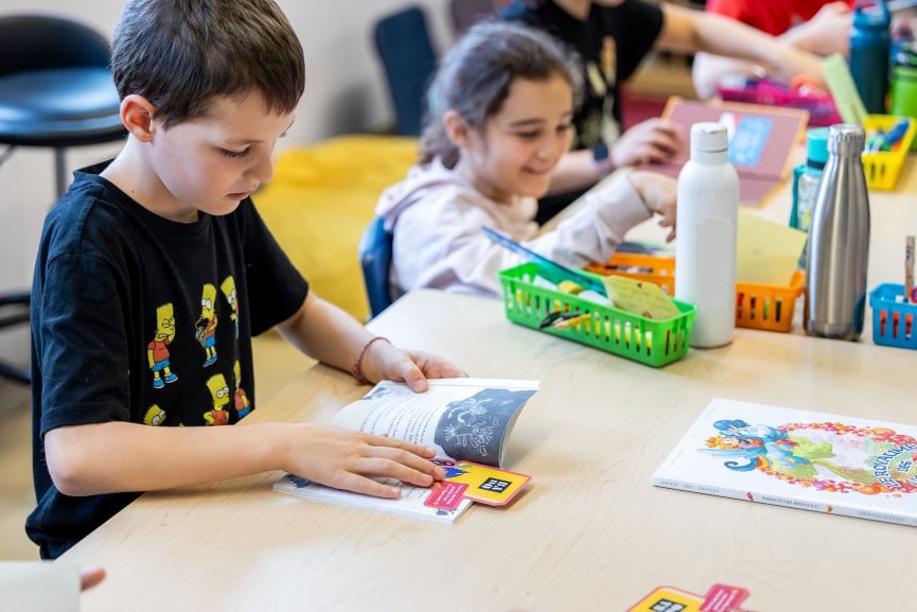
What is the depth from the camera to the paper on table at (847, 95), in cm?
218.0
